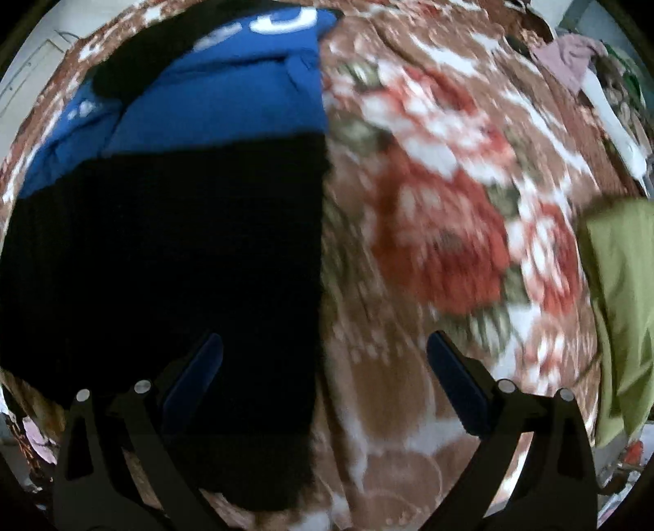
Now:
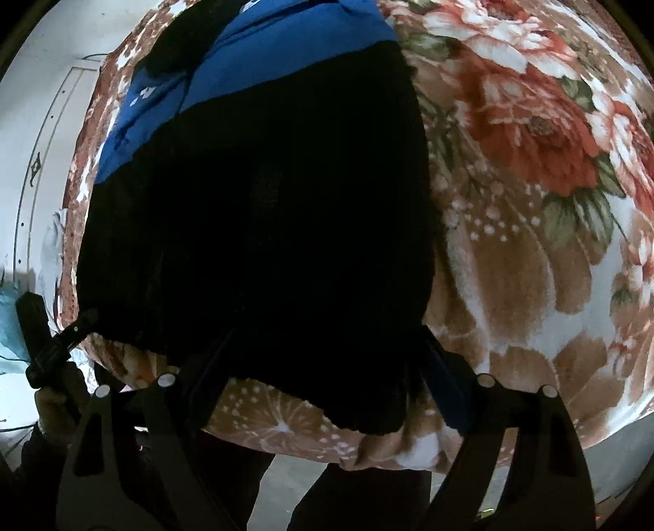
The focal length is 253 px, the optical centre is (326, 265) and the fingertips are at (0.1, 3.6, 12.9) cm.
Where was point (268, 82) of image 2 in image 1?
[191, 151]
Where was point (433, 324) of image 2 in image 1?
[320, 428]
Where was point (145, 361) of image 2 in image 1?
[52, 412]
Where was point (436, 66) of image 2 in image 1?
[358, 164]
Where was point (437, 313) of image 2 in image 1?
[322, 419]
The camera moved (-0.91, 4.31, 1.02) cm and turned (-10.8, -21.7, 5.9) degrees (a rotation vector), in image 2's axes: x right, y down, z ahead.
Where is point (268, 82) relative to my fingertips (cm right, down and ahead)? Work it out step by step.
Same point in image 1: (191, 151)
Lens distortion: too large to triangulate
Depth by eye ≈ 18.6 cm
Right of the camera ≈ -5.4 cm
Down from the camera ≈ -17.2 cm
From the fingertips = (right, down, depth) - fingertips = (-5.4, -17.2, 18.6) - (0.1, 3.6, 12.9) = (-5.5, -20.8, 5.7) cm
Between the fingers? no
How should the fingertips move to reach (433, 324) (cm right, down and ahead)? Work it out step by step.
Same point in image 1: (320, 428)
Lens distortion: too large to triangulate
Depth by eye ≈ 13.6 cm
Right of the camera ≈ 6.3 cm
Down from the camera ≈ 3.5 cm
From the fingertips = (right, down, depth) - fingertips = (6.3, 3.5, 13.6) - (0.1, 3.6, 12.9) = (6.2, -0.1, 0.7) cm
Between the fingers? no
